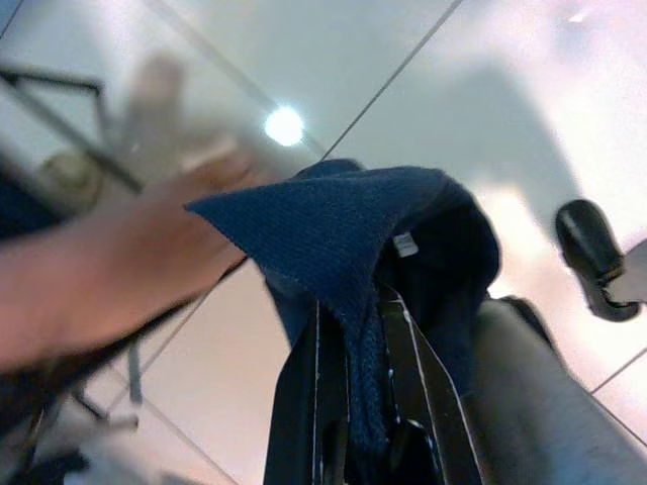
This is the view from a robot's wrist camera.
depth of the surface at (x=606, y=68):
22.9 inches
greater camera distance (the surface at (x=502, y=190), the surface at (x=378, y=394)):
the surface at (x=502, y=190)
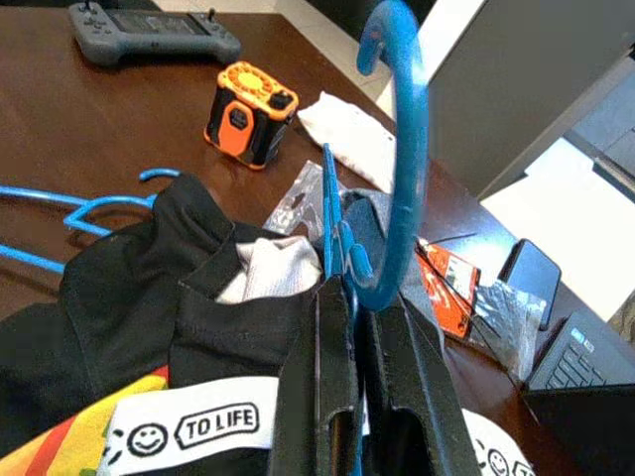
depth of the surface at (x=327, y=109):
21.4 inches
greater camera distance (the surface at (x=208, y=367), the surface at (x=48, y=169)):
the surface at (x=48, y=169)
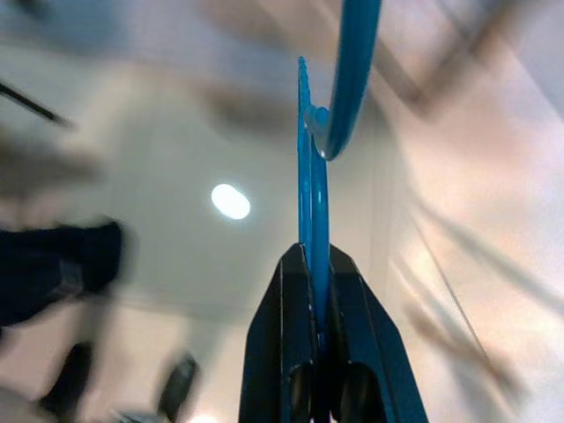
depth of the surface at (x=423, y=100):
34.5 inches
